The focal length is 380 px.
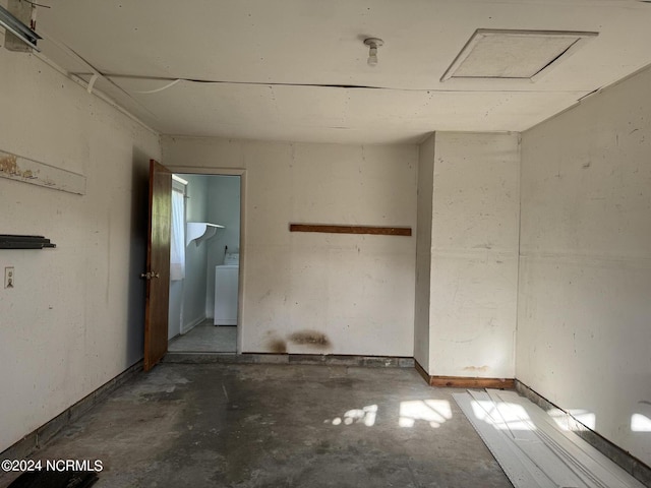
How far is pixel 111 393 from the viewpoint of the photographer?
319 cm

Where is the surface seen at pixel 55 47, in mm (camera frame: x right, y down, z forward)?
(-1597, -1164, 2223)

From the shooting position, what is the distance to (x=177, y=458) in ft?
7.55

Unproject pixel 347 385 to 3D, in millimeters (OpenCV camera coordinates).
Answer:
(207, 1344, 3561)

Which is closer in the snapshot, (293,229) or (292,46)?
(292,46)

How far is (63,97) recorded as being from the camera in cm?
253

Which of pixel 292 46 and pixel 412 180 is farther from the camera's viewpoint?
pixel 412 180

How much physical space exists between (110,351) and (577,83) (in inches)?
161

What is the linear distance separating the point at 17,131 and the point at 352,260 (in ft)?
9.93

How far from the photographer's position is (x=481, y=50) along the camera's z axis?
6.96 feet

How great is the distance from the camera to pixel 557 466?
2.29 m

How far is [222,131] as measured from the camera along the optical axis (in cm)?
388

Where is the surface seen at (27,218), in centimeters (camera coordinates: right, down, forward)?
(-176, -15, 222)

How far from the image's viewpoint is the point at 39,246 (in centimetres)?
227

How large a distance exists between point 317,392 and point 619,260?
8.18 feet

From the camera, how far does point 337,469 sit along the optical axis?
2.22 m

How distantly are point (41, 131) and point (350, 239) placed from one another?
9.33ft

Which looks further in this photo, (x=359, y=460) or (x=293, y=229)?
(x=293, y=229)

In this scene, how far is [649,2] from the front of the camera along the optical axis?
167 centimetres

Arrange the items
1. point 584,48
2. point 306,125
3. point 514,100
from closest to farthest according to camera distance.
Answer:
point 584,48
point 514,100
point 306,125

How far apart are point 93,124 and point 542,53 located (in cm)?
311

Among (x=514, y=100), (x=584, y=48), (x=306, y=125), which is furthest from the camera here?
(x=306, y=125)

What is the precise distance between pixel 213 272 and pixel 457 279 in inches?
161
